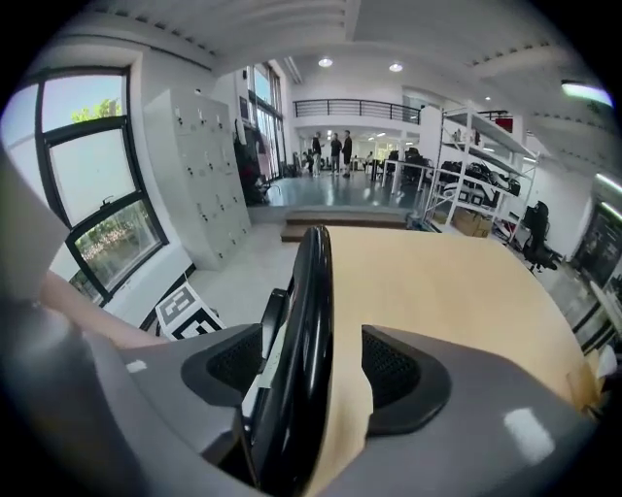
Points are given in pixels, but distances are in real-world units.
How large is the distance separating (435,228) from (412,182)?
2.31 m

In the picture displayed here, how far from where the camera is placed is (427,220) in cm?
202.5

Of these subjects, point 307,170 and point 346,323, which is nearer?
point 346,323

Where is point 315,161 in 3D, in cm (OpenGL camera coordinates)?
(15.6, 312.0, -444.7)

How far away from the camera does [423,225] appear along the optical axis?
6.477 feet

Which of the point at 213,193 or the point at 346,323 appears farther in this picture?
the point at 213,193

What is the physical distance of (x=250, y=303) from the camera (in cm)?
118.8

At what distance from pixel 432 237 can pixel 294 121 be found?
19.074 feet

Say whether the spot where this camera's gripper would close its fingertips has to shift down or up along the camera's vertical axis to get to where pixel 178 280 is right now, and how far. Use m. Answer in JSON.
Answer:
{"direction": "down", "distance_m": 0.231}

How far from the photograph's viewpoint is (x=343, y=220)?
2.01 meters

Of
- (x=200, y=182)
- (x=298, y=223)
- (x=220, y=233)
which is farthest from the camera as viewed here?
(x=298, y=223)

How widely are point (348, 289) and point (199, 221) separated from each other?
1449 millimetres

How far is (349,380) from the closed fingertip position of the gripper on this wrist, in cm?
18.2

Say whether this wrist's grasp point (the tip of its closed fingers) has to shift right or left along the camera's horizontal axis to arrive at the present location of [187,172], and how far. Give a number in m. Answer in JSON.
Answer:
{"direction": "left", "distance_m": 1.031}

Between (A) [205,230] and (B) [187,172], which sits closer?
(B) [187,172]

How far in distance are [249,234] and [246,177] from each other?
1.04 meters

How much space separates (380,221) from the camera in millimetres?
1941

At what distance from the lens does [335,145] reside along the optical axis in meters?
4.13

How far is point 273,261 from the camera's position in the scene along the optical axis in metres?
1.64

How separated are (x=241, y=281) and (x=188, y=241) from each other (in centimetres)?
74.6

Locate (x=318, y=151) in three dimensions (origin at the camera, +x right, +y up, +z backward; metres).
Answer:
(0.252, 3.428, -4.319)

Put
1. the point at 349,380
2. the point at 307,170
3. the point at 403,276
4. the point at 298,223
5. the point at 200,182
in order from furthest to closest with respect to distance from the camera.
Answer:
the point at 307,170 → the point at 298,223 → the point at 200,182 → the point at 403,276 → the point at 349,380

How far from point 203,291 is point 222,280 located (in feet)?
0.75

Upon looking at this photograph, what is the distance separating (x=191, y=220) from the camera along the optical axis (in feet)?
3.80

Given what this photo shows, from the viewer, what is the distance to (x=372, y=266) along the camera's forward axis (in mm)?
392

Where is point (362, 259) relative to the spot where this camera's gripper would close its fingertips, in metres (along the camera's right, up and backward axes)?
(0.159, 0.038, -0.309)

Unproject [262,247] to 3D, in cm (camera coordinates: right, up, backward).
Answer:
(-63.3, 10.1, -189.5)
